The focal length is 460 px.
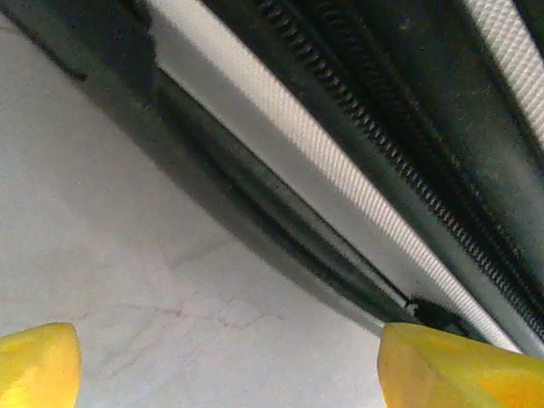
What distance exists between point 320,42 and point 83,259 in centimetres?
10.5

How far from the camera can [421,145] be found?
3.90 inches

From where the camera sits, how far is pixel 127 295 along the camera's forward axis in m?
0.156

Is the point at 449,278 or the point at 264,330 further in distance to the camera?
the point at 264,330

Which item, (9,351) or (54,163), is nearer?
(9,351)

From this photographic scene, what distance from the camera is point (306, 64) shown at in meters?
0.086

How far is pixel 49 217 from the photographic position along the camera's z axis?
0.139 meters

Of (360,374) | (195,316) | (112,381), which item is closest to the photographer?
(112,381)

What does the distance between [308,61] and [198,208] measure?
99mm

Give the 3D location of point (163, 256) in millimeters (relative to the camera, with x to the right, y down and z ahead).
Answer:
(-40, 19, 164)

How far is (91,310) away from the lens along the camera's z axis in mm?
148

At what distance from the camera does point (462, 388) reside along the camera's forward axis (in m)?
0.069

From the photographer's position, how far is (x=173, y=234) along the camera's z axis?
0.167 meters

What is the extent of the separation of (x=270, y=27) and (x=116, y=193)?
3.69 inches

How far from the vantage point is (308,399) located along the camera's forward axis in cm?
20.9

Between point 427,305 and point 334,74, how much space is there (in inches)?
3.70

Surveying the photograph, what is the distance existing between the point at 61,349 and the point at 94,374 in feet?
0.249

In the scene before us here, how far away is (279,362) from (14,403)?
0.145 metres

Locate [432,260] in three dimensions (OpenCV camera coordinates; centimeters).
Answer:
(4.2, 1.5, 12.7)

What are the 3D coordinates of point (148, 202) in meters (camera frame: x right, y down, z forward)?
(-0.044, 0.000, 0.160)

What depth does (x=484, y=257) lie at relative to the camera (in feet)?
0.392

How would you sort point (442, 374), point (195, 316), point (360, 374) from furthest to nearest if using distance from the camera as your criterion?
point (360, 374) > point (195, 316) > point (442, 374)

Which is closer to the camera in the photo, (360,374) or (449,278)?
(449,278)
